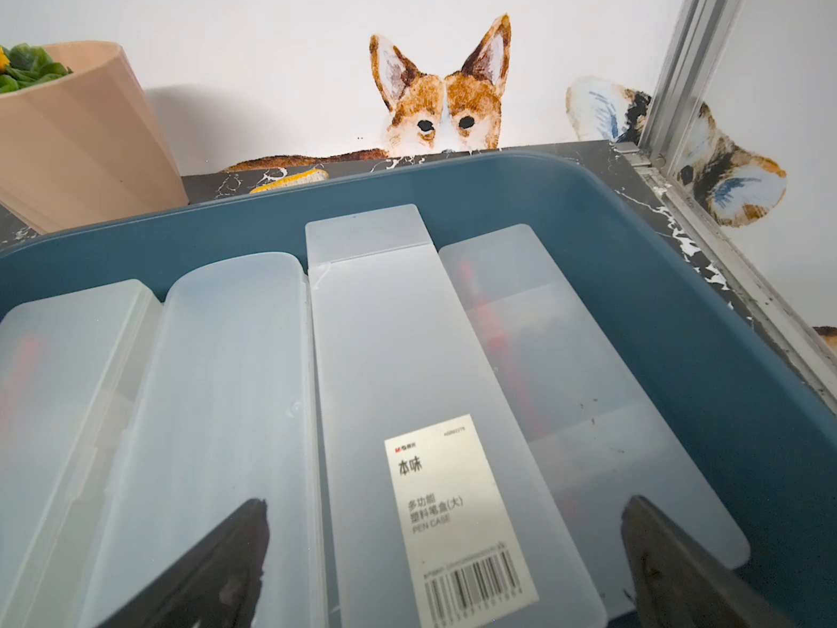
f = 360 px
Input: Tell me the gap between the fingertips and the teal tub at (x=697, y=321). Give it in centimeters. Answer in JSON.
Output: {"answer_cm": 12.5}
